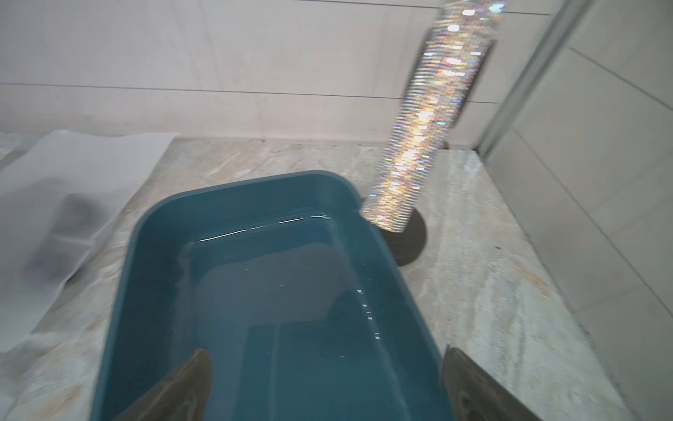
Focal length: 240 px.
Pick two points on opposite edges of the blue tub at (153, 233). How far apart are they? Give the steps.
Actual span: about 26.3 cm
Edges: (117, 295), (410, 295)
Apparent span = 410 - 117 = 293 px
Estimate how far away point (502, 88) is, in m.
0.42
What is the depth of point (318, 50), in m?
0.38
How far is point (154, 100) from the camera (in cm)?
41.9
